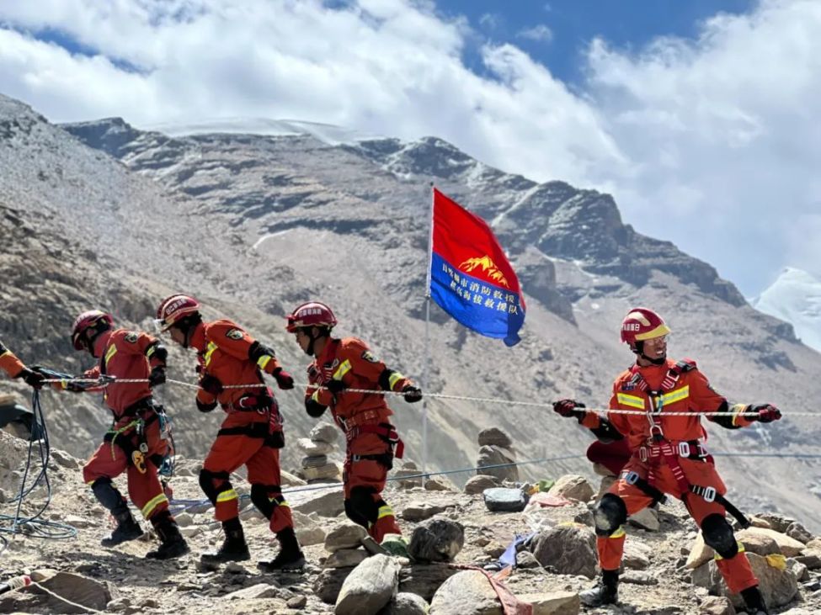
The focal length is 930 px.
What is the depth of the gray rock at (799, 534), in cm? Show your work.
Opposite edges: (788, 525), (813, 539)
Physical span ≈ 26.4 cm
Apparent span = √((813 − 788)² + (539 − 525)²) = 29 px
Distance = focal length × physical span ÷ apparent span = 930 × 26.4 ÷ 29 = 846.6 cm
